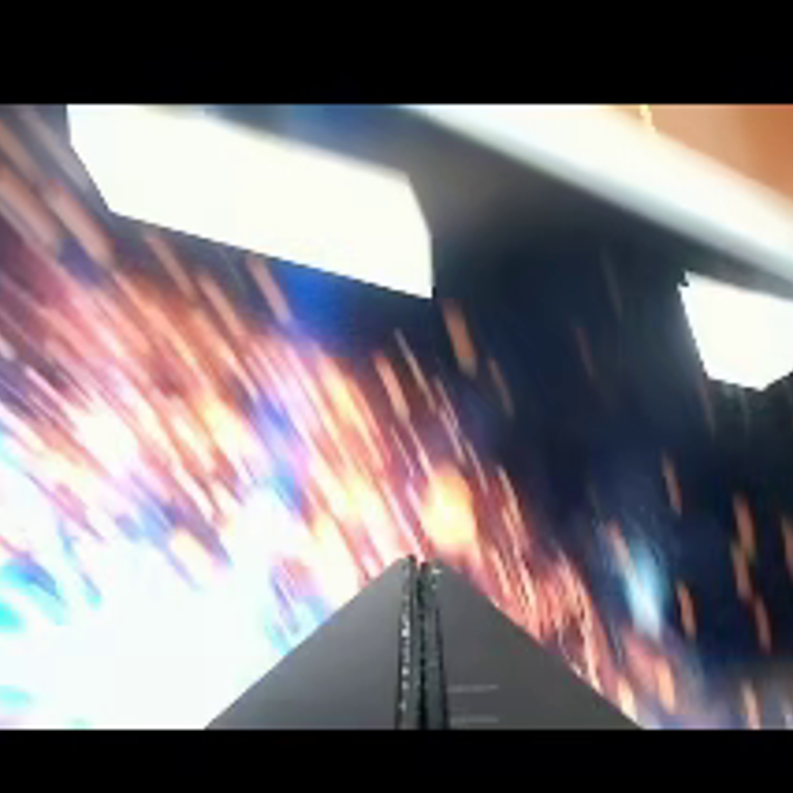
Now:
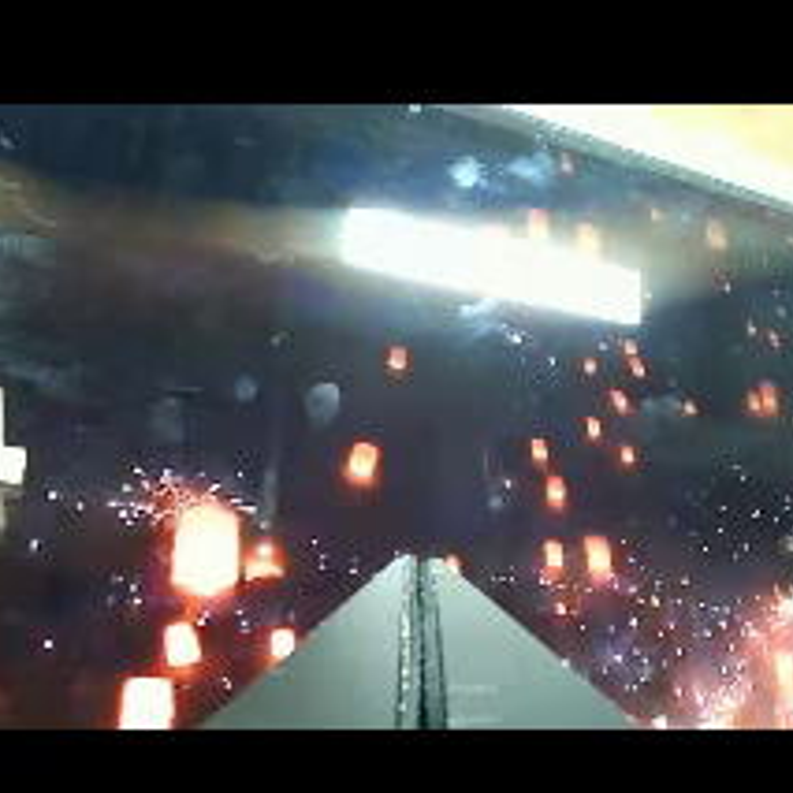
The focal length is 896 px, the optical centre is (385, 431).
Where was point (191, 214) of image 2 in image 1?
out of view
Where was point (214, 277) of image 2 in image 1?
out of view
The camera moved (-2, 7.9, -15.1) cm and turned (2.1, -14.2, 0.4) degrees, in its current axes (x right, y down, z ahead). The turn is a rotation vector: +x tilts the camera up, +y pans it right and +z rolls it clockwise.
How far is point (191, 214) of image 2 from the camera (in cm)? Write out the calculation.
In image 1: out of view, so can't triangulate
Estimated depth ≈ 72.5 cm
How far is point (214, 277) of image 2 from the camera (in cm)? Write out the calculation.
In image 1: out of view, so can't triangulate
Estimated depth ≈ 70.3 cm
